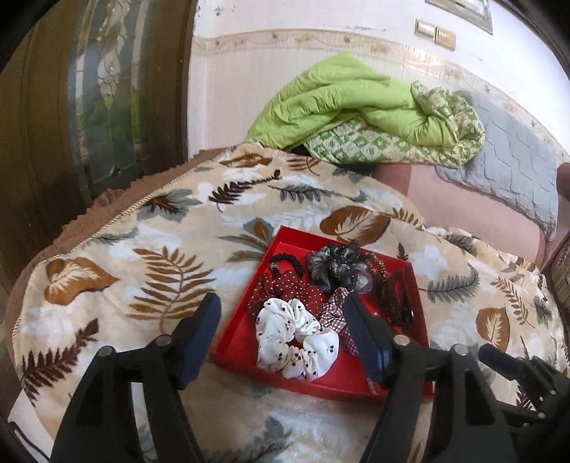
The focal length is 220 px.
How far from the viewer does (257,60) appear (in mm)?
703

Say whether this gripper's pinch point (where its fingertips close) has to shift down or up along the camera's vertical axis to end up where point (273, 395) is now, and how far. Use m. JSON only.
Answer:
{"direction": "down", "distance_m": 0.119}

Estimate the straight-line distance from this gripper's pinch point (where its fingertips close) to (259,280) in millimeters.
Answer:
152

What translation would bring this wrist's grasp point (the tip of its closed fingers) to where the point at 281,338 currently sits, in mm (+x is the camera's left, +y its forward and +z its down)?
(1, 58, 57)

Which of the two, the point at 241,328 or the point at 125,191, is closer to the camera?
the point at 241,328

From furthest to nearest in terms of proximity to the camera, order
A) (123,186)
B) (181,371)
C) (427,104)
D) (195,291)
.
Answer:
(123,186) > (427,104) > (195,291) > (181,371)

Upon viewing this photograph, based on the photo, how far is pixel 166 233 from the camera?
0.36 meters

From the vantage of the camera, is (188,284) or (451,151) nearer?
(188,284)

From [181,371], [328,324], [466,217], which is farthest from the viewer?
[466,217]

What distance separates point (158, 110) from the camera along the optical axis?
0.72 metres

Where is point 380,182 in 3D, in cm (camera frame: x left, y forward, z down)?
(-25.8, 53.0, -15.3)

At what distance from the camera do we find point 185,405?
0.14 meters

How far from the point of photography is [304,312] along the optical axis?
0.715 ft

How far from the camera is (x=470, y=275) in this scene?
365 mm

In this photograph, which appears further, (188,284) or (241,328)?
(188,284)

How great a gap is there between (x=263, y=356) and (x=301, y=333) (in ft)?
0.16

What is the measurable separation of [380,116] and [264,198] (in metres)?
0.41

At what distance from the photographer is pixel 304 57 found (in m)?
0.64

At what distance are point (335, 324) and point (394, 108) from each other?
615 mm

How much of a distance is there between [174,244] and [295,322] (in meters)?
0.25

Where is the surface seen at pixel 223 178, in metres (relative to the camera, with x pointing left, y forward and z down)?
(0.152, 0.530, -0.156)

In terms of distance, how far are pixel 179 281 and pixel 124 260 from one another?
0.11 meters

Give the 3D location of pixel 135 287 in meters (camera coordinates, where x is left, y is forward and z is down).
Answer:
(0.206, 0.249, 0.066)

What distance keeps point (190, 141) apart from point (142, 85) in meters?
0.41

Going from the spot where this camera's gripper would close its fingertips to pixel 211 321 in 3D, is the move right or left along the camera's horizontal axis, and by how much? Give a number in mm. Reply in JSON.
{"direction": "left", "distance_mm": 34}

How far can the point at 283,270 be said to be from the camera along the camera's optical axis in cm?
32.6

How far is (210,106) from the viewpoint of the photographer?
35.14 inches
